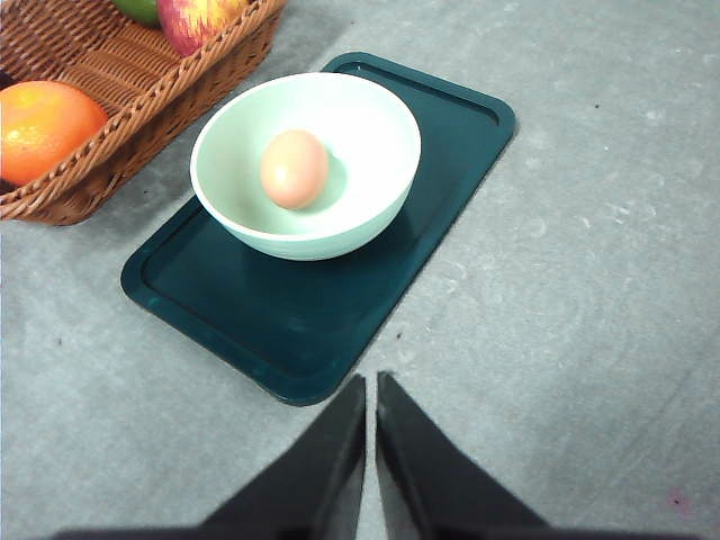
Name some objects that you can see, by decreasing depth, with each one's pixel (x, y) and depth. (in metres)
- light green bowl: [371, 138]; 0.339 m
- brown wicker basket: [149, 93]; 0.329 m
- brown egg: [295, 163]; 0.319 m
- orange fruit: [42, 123]; 0.317 m
- dark green tray: [297, 329]; 0.301 m

